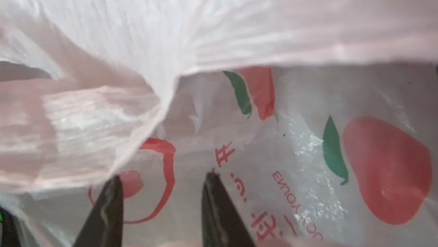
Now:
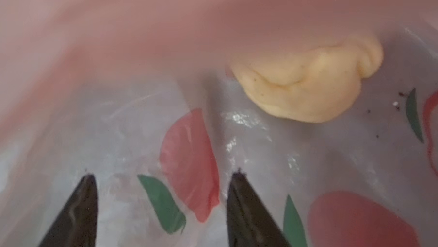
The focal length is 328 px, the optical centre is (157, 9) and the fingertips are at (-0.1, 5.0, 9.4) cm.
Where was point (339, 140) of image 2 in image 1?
[377, 82]
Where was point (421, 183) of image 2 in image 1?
out of view
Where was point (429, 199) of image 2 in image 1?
out of view
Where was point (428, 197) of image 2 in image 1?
out of view
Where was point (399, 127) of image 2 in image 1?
[428, 77]
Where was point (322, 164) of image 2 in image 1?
[360, 97]
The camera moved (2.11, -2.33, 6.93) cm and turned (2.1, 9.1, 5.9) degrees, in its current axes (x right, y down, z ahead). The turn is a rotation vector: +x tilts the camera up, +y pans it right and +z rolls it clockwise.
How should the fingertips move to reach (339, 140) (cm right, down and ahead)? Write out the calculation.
Match in image 1: (377, 82)
Lens distortion: small
Corrected for the turn = (377, 82) rotated by (-2.1, -9.1, -5.9) degrees = (316, 69)
Shift in y = 69 − 140 = -71 px
Pixels from centre = 69 − 9 = 60 px
Depth = (focal length × move down − pixels from centre × move ahead) / shift = (328 × (-2.33) − 60 × 6.93) / (-71) = (-764.24 − 415.8) / (-71) = -1180.04 / (-71) = 16.6 cm
Right of the camera ≈ 9.3 cm
Down from the camera ≈ 6.2 cm
Offset = (right, down, depth) − fingertips = (9.3, 6.2, 16.6) − (-0.1, 5.0, 9.4) = (9.4, 1.2, 7.2) cm
Between the fingers? no
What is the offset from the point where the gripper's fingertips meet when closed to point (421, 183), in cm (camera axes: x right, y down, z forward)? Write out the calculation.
Match in image 1: out of view, so can't triangulate
Depth ≈ 15.7 cm
Right of the camera ≈ 12.7 cm
Down from the camera ≈ 7.8 cm
Offset = (right, down, depth) − fingertips = (12.7, 7.8, 15.7) − (-0.1, 5.0, 9.4) = (12.8, 2.8, 6.3) cm
Between the fingers? no
